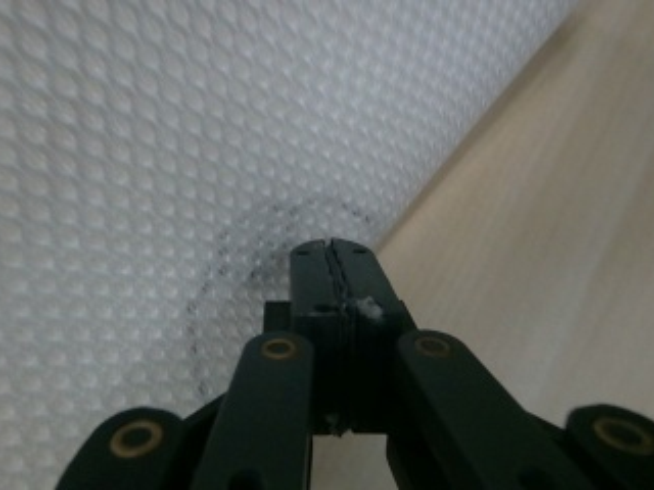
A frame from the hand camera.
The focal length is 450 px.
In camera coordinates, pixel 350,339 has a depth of 8 cm.
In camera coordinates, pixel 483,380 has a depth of 6 cm.
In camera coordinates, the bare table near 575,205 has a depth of 14 cm.
